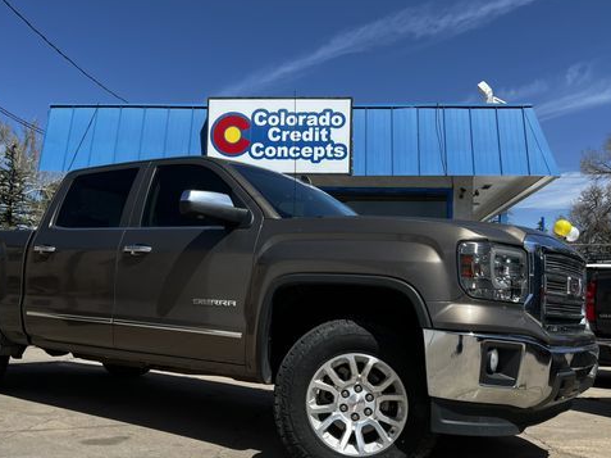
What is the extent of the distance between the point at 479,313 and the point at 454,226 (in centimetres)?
53

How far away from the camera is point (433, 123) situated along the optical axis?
15026mm

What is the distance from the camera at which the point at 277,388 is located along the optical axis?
413 centimetres

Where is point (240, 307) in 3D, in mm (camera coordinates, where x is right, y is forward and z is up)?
(-435, 4449, -520)

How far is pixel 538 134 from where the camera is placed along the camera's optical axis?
48.2 ft

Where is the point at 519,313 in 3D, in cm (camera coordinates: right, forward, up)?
(120, 382, -48)

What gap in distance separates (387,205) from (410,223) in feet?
43.2

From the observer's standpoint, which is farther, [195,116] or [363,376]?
[195,116]

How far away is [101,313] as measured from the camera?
5.19 metres

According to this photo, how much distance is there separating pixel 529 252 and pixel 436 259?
59 cm

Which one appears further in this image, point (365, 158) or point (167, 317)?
point (365, 158)

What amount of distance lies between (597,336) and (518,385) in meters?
3.92

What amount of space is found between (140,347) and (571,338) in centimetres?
298

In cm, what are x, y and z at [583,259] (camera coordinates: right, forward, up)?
(194, 479, -22)

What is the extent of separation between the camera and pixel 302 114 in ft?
50.9

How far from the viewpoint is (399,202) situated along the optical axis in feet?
56.4

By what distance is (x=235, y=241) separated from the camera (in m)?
4.58

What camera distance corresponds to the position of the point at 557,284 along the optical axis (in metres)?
4.31

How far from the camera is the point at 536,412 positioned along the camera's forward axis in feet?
12.8

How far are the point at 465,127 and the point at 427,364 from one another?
11.9 m

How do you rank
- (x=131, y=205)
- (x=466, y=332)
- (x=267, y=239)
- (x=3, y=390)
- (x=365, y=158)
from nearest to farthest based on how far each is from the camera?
1. (x=466, y=332)
2. (x=267, y=239)
3. (x=131, y=205)
4. (x=3, y=390)
5. (x=365, y=158)

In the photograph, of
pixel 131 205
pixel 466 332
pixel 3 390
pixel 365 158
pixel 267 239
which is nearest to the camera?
pixel 466 332
